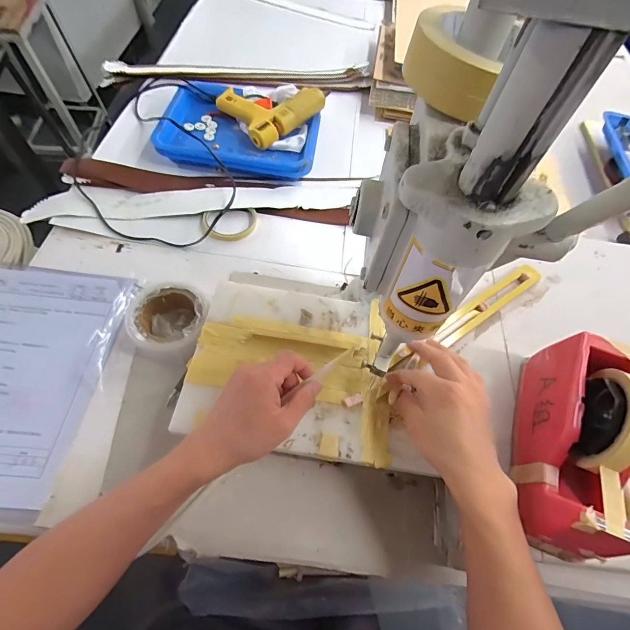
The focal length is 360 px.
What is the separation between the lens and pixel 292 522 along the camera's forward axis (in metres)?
0.399

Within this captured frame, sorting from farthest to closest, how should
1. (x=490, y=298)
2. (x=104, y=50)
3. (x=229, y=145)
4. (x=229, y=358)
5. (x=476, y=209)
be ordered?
(x=104, y=50)
(x=229, y=145)
(x=490, y=298)
(x=229, y=358)
(x=476, y=209)

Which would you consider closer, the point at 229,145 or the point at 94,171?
the point at 94,171

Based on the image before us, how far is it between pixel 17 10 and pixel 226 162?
1.111 m

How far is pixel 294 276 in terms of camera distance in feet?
1.873

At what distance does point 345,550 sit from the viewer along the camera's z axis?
0.390 m

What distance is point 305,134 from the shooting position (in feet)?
2.220

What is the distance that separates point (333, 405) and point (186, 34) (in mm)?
994

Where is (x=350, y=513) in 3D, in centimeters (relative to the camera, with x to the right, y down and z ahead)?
(4.0, 22.4, 41.0)

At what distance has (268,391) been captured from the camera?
33.9 centimetres

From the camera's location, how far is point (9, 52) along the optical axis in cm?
111.2

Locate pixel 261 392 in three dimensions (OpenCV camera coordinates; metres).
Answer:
(-0.050, 0.072, 0.337)

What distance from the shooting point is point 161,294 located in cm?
47.8

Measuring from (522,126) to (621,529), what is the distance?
31.4 centimetres

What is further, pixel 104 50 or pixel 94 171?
pixel 104 50

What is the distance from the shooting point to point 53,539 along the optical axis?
0.982ft

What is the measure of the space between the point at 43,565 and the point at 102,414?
0.563 feet

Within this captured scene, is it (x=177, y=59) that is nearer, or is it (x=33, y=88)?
(x=177, y=59)

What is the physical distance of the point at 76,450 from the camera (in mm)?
410

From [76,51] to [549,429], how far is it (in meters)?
1.962

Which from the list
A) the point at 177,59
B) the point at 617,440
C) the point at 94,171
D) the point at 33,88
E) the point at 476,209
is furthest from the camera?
the point at 33,88

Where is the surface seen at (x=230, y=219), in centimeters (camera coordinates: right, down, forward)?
(-13.8, -15.6, 59.5)

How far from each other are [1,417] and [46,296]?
16.7 centimetres
